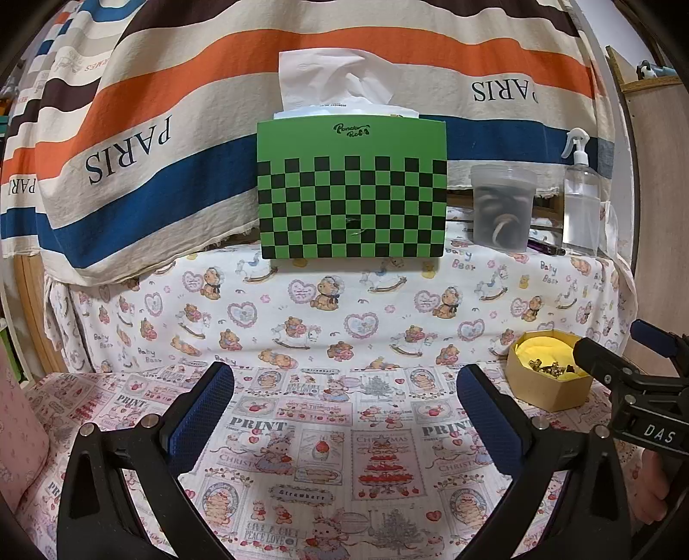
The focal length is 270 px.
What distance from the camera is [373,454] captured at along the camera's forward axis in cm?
18.4

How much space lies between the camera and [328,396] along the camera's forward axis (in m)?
0.258

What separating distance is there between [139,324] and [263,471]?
271mm

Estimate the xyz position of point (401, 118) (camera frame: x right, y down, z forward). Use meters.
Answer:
(0.052, -0.151, 0.197)

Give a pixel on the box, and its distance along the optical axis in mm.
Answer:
[547,379], 195 mm

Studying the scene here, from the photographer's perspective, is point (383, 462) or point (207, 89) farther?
point (207, 89)

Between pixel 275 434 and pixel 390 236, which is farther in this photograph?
pixel 390 236

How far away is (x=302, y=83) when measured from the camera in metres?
0.238

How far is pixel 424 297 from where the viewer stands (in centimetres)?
27.4

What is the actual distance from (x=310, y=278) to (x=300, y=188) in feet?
0.303

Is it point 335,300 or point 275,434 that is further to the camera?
point 335,300

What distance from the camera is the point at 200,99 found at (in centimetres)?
20.1

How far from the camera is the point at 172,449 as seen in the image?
0.055 m

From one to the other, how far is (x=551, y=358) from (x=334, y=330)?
28.4 cm

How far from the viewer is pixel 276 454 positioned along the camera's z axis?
0.178 meters

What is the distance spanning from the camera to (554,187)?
0.298 meters

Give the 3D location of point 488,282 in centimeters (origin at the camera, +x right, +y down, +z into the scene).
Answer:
(16.7, -0.6, 27.1)

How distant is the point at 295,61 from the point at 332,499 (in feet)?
1.371
